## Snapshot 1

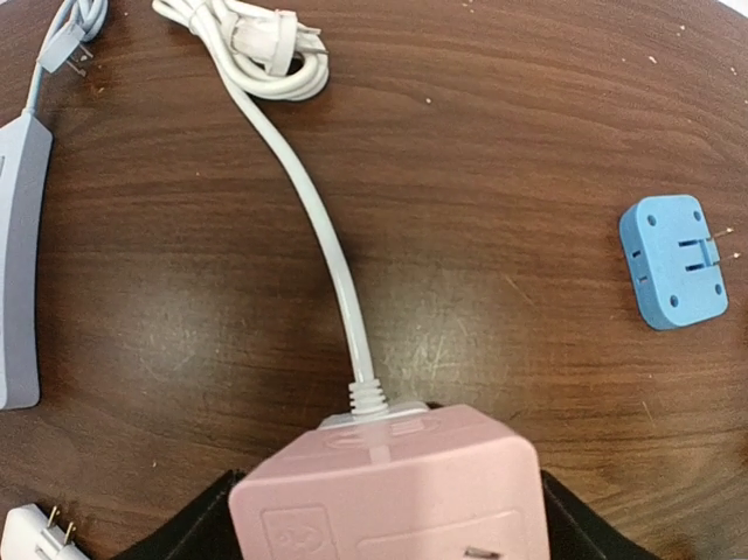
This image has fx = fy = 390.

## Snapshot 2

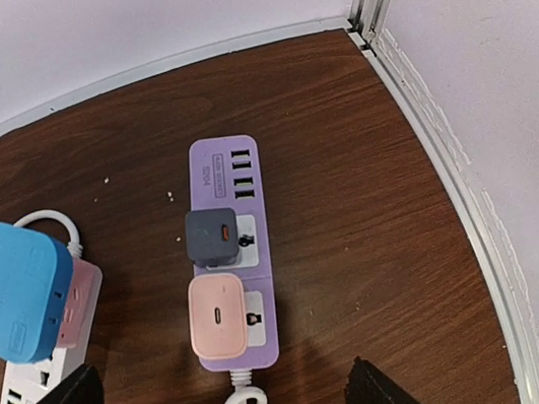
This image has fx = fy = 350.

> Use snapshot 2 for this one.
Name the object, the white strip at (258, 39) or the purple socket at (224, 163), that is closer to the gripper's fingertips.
purple socket
